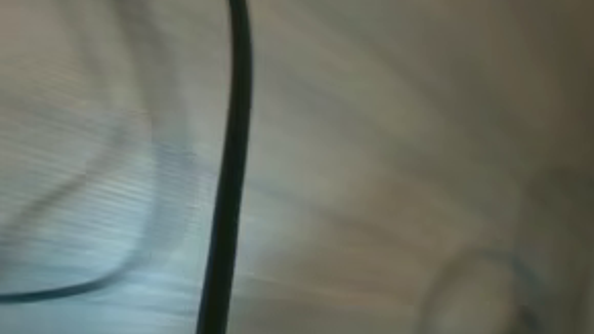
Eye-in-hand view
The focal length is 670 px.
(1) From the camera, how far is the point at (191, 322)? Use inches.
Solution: around 12.2in
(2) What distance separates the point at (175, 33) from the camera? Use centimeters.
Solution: around 28.1cm
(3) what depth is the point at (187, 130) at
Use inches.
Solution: around 11.5in
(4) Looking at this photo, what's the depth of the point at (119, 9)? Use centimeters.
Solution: around 25.8cm
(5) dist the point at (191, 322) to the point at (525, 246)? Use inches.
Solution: around 16.9in
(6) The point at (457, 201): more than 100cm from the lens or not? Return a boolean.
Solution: false
